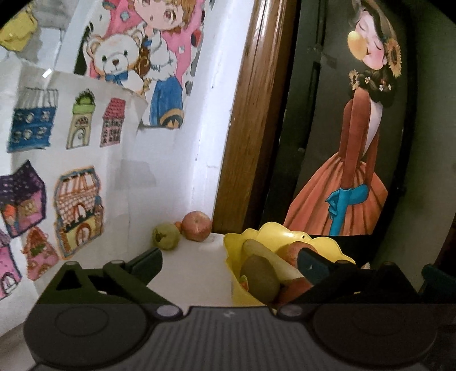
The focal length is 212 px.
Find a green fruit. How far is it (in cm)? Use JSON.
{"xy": [167, 236], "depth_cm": 39.3}
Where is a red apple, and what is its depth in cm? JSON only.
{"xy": [197, 225], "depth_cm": 44.8}
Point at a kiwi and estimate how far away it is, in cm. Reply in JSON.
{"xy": [259, 275], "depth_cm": 23.6}
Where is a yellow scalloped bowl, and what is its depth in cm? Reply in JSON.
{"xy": [288, 235], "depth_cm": 35.9}
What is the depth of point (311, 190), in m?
0.74
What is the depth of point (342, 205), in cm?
80.1
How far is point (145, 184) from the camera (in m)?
0.34
